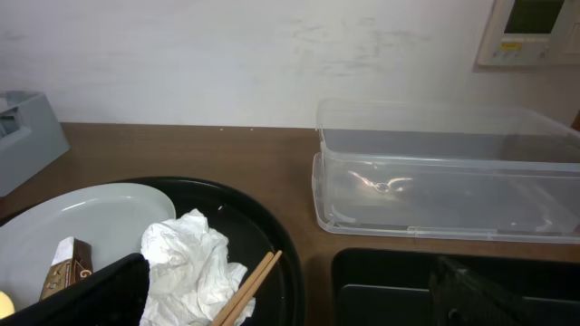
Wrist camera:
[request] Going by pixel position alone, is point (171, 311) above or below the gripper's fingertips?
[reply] Below
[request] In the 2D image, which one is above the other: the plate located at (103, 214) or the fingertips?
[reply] The plate located at (103, 214)
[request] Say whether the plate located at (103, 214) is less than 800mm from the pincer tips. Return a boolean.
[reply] True
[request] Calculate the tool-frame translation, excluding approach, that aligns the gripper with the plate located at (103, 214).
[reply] Left by 228mm, down by 137mm
